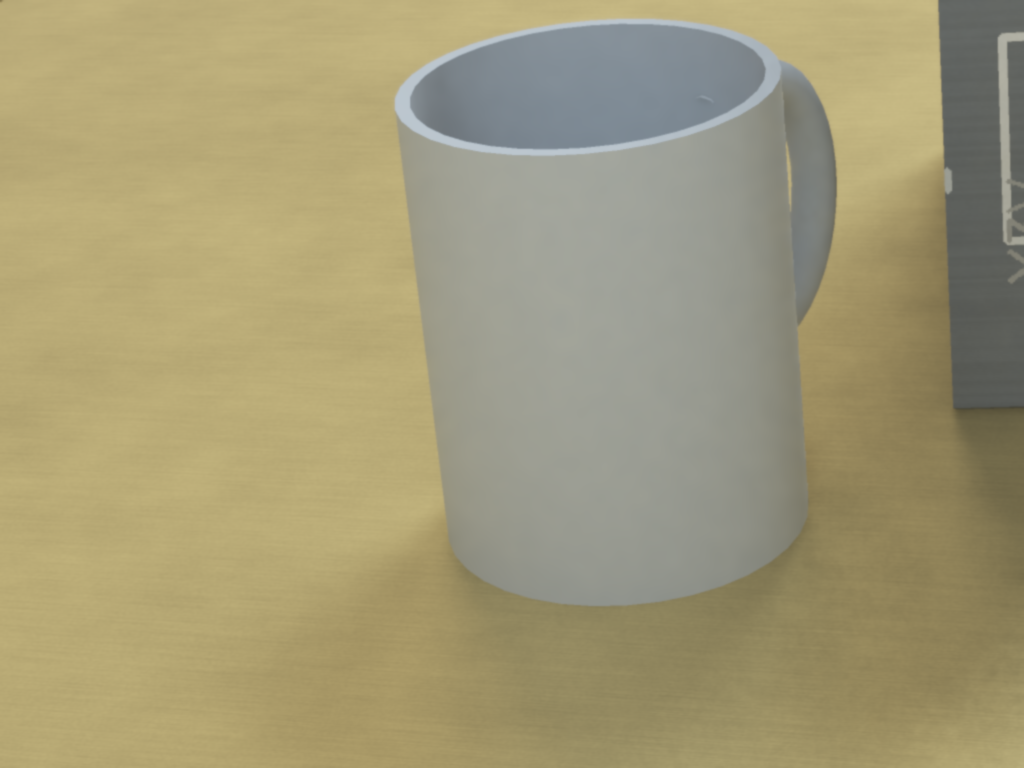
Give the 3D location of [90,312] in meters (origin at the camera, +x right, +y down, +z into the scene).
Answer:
(-0.108, -0.018, 0.735)

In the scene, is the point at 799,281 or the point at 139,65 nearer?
the point at 799,281

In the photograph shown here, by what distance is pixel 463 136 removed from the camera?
596 mm

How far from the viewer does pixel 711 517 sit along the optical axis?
22.46 inches

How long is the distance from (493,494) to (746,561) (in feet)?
0.174

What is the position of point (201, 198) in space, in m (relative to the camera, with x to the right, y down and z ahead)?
(-0.086, -0.052, 0.799)

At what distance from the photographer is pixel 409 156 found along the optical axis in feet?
1.835

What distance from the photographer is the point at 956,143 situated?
1.998 feet

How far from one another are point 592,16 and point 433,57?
0.056 m

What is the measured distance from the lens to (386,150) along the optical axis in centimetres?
81.9

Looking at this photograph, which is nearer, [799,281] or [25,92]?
[799,281]

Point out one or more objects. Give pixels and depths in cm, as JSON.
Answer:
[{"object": "mug", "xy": [617, 301], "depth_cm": 54.6}]

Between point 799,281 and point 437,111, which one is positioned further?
point 799,281

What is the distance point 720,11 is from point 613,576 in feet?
1.198

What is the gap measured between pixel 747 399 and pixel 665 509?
2.7 centimetres

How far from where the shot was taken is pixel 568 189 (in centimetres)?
53.6

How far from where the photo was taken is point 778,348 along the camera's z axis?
57.1 cm

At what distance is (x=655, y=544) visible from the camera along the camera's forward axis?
1.867 feet
